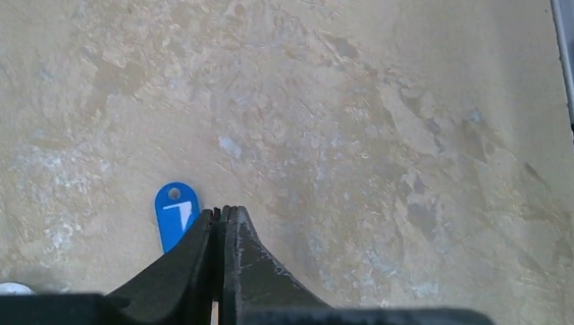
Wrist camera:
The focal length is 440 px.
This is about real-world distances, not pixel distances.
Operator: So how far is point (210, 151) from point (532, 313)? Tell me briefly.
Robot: 0.191 m
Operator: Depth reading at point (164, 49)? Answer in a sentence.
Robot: It's about 0.261 m away.
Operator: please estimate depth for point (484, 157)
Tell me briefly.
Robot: Estimated at 0.270 m.
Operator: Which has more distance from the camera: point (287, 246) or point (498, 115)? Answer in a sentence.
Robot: Point (498, 115) is further away.
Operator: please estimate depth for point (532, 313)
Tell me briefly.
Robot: Looks like 0.245 m.
